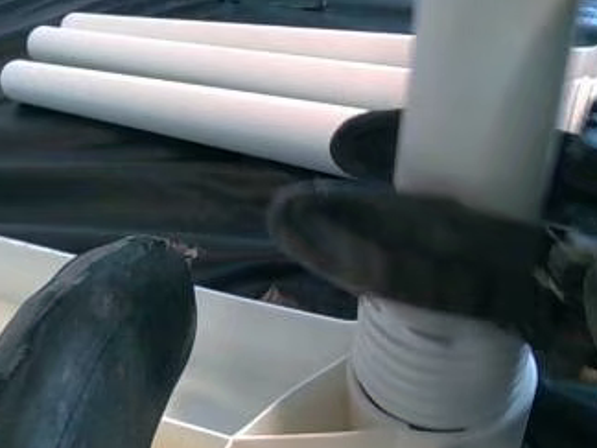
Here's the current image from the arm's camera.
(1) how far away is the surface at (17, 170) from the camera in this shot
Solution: 39 centimetres.
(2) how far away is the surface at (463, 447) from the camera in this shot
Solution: 19 centimetres.
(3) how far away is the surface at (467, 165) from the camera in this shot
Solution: 16 centimetres.
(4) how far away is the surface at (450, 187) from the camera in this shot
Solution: 17 centimetres.
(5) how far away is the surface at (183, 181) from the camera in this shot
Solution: 36 centimetres.
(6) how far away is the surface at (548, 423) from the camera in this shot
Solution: 22 centimetres.
